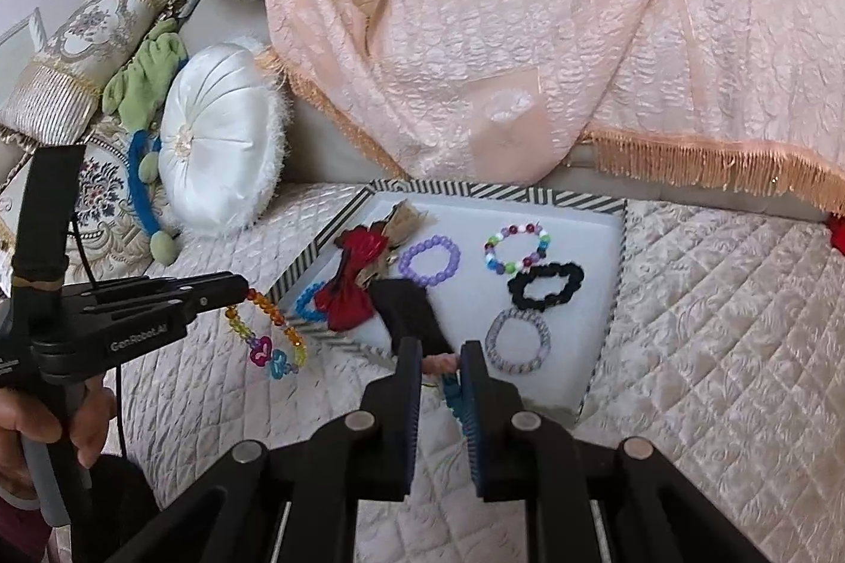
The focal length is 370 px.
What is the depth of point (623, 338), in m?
0.265
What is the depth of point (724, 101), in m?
0.249
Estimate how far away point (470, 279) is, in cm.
35.6
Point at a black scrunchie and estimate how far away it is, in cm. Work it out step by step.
Position in the image: (552, 269)
Edge pixels: (511, 297), (583, 273)
Apparent span = sqrt((583 - 511)^2 + (297 - 273)^2) = 76 px
Actual span: about 6.7 cm
Depth = focal length * actual span / apparent span = 370 * 6.7 / 76 = 32.6 cm
